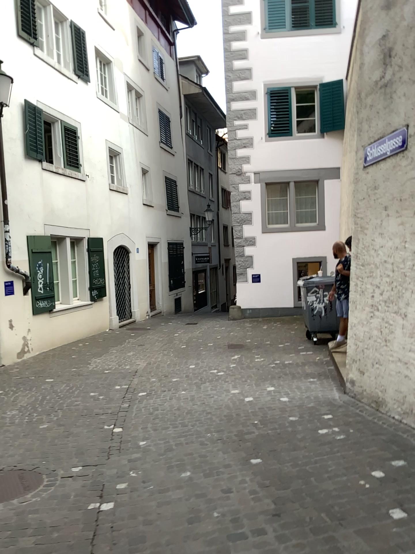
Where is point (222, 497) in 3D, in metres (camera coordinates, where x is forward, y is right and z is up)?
(3.07, 0.11, -1.52)

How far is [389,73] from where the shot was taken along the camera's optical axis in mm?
4496

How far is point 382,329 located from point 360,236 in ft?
3.29

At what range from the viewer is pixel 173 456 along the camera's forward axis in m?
3.93

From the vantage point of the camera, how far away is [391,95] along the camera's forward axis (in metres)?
4.47

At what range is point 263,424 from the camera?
15.2 ft

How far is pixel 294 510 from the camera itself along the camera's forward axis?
9.25 feet

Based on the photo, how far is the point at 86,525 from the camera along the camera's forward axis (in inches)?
112

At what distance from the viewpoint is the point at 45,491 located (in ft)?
11.0

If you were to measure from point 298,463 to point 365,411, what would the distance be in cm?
153

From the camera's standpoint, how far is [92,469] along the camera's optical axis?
3.75m

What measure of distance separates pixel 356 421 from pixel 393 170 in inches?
96.5

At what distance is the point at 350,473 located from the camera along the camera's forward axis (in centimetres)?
331

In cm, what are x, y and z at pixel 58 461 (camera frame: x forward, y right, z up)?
(396, -128, -164)

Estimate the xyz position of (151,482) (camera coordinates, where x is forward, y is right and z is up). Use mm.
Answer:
(3420, -412, -1576)
